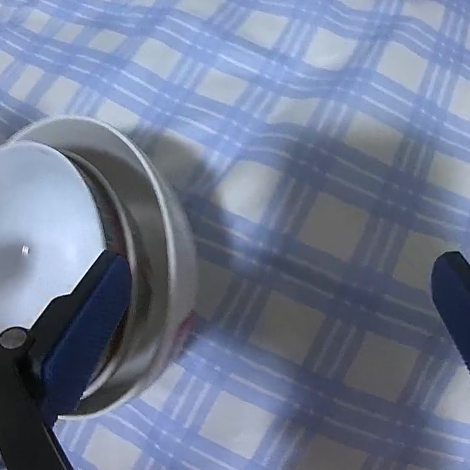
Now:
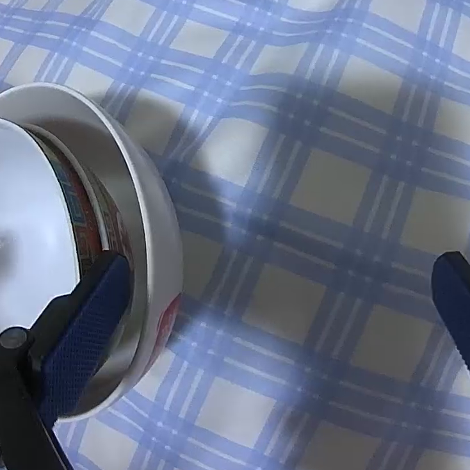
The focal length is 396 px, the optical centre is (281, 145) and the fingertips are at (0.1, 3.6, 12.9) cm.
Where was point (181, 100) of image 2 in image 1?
[203, 142]
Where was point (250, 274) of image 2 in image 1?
[258, 300]
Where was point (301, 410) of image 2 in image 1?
[297, 424]
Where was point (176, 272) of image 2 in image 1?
[191, 294]
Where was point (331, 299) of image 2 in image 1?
[329, 325]
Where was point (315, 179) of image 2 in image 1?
[319, 219]
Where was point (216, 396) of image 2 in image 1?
[219, 409]
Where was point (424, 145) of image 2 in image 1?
[418, 193]
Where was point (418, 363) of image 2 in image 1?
[404, 385]
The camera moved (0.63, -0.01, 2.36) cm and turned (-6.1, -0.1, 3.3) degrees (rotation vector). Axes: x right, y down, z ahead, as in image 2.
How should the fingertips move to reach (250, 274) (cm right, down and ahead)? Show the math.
Match in image 1: (258, 300)
Lens distortion: too large to triangulate
Estimated depth ≈ 16.4 cm
Right of the camera ≈ -1.3 cm
Down from the camera ≈ 5.6 cm
Offset = (right, down, depth) - fingertips = (-1.3, 5.6, 16.4) - (0.1, 3.6, 12.9) = (-1.4, 2.0, 3.5) cm
Would closing now pinch that exact spot? no
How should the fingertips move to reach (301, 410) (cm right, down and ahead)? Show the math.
Match in image 1: (297, 424)
Lens distortion: too large to triangulate
Estimated depth ≈ 14.3 cm
Right of the camera ≈ 0.9 cm
Down from the camera ≈ 11.4 cm
Offset = (right, down, depth) - fingertips = (0.9, 11.4, 14.3) - (0.1, 3.6, 12.9) = (0.8, 7.8, 1.4) cm
Would closing now pinch that exact spot? no
